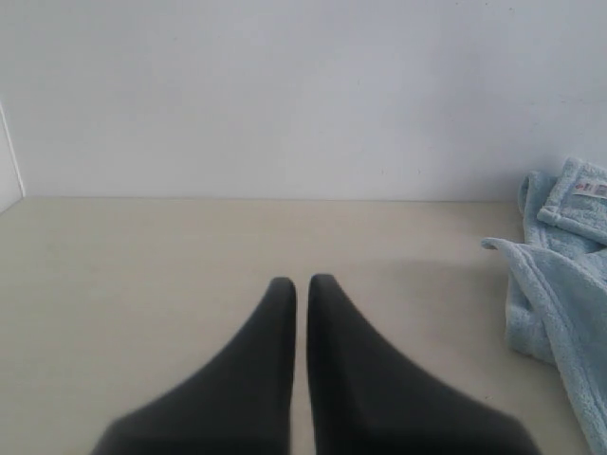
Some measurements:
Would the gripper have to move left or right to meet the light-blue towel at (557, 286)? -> right
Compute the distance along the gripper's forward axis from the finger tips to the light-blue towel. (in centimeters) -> 24.4
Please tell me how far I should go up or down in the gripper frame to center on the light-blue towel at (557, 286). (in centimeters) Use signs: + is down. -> 12.9
